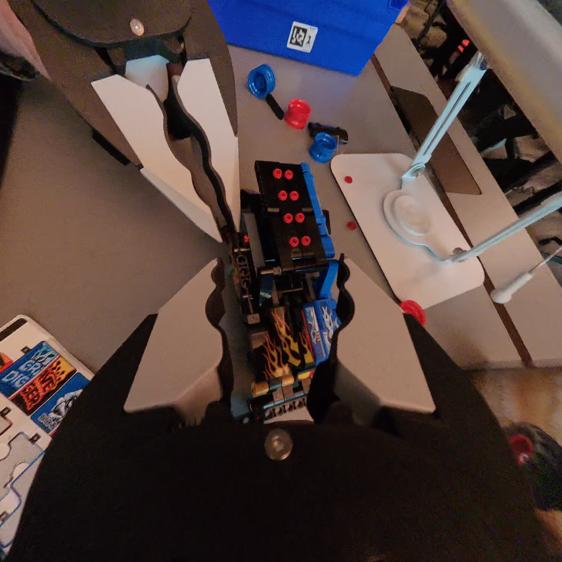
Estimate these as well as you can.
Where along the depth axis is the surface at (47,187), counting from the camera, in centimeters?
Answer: approximately 19.4 centimeters
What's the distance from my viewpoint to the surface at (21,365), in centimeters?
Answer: approximately 15.0 centimeters
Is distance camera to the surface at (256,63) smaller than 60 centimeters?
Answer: yep
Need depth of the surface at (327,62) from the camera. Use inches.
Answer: approximately 15.5 inches
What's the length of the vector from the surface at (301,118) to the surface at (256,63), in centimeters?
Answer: approximately 13.2 centimeters
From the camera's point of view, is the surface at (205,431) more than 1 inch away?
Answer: yep
